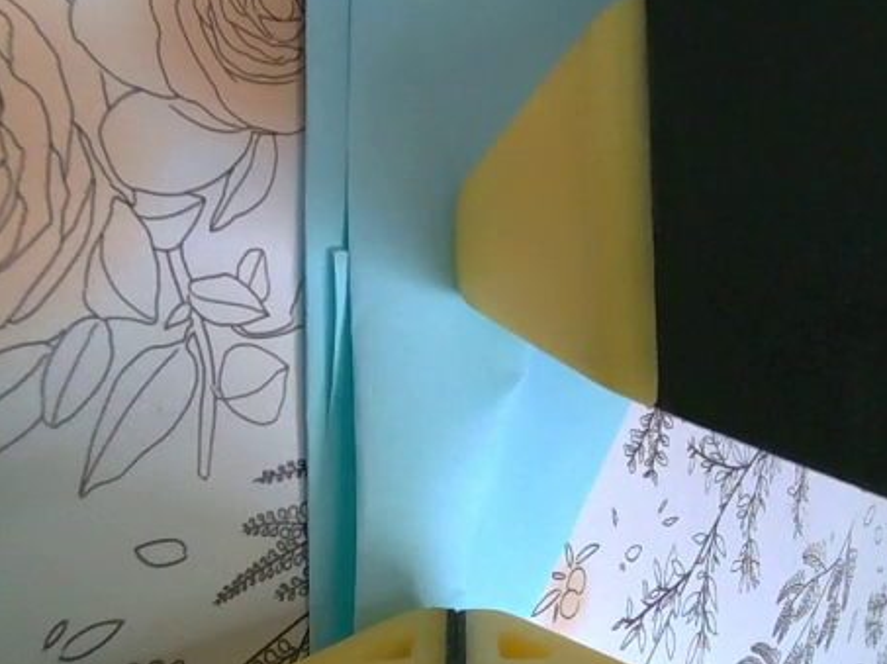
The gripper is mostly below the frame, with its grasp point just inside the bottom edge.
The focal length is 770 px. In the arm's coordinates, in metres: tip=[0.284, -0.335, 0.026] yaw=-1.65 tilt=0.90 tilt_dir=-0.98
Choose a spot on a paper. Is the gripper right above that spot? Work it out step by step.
Paper: at (57, 547)
Going straight down, the gripper lands at: (396, 629)
Error right in the image: about -0.043 m
Error up in the image: about 0.017 m
Image right, in the arm's axes = (cos(yaw), sin(yaw)) = (cos(-1.65), sin(-1.65)) = (-0.079, -0.997)
Image up, in the arm's axes = (-sin(yaw), cos(yaw)) = (0.997, -0.079)
Move = error right * image right + error up * image up = -0.043 * (-0.079, -0.997) + 0.017 * (0.997, -0.079) = (0.020, 0.042) m
Target = tip + move = (0.284, -0.335) + (0.020, 0.042) = (0.304, -0.293) m
Length of the move = sqrt(0.020^2 + 0.042^2) = 0.047 m
Lined up (within 0.02 m)? 0.047 >= 0.02, so no
